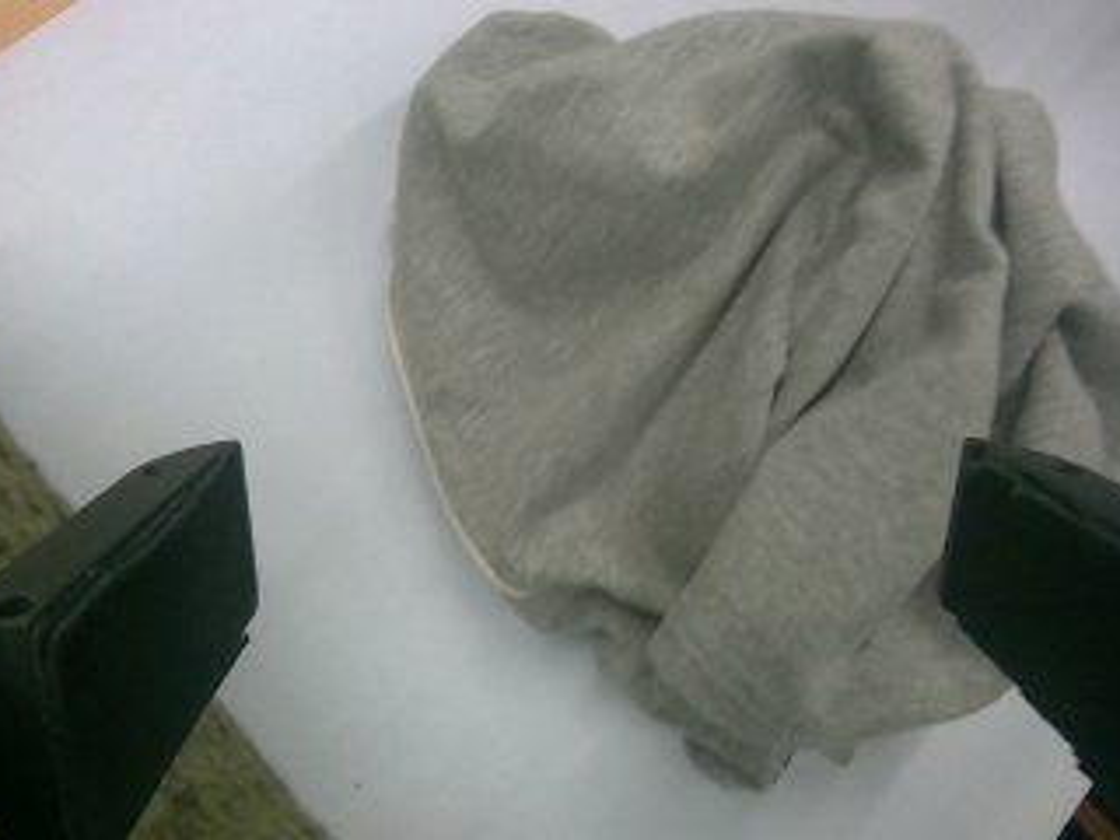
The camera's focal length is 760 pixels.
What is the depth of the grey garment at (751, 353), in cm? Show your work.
Actual span ~ 17.3 cm
Opposite edges: (453, 509), (1055, 195)
Span in the image = sqrt((1055 - 453)**2 + (509 - 195)**2) = 679 px
Depth = focal length * actual span / span in the image = 760 * 17.3 / 679 = 19.4 cm
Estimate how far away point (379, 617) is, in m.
0.249
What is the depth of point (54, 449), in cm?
26.9
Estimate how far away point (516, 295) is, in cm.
23.7
